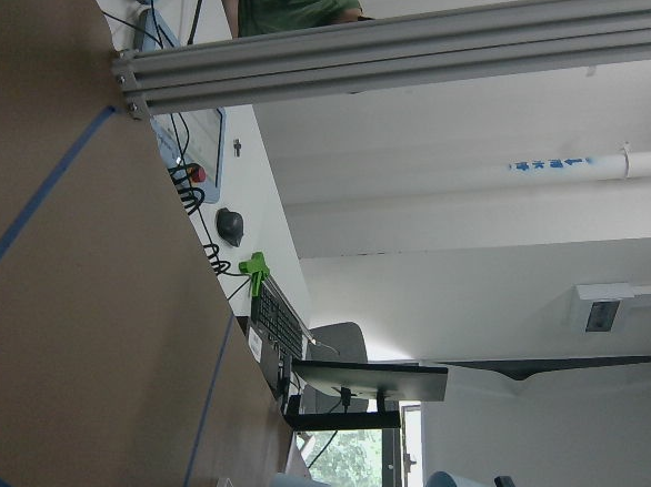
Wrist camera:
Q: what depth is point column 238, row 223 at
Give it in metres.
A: 1.102 metres.
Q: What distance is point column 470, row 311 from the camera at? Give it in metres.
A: 2.689 metres.
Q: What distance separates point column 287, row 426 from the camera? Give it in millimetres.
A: 1098 millimetres.
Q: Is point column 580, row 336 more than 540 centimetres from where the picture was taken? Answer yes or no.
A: No.
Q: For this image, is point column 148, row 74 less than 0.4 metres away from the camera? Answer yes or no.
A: No.
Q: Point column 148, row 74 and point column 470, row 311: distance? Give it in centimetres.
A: 239.9 centimetres.
